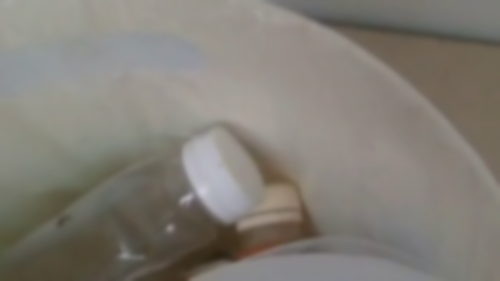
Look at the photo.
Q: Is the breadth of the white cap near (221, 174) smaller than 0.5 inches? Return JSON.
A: {"value": false}
